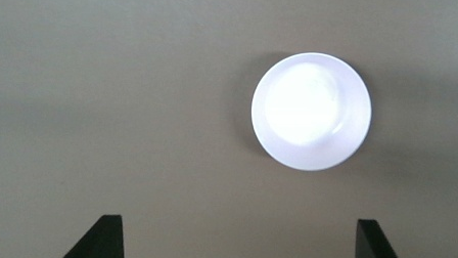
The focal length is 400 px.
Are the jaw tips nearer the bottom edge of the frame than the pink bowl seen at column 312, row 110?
Yes.
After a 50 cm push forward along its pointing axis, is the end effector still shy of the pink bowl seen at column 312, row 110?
No.
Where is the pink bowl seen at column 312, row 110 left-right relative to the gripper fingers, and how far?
6.2 cm right, approximately.
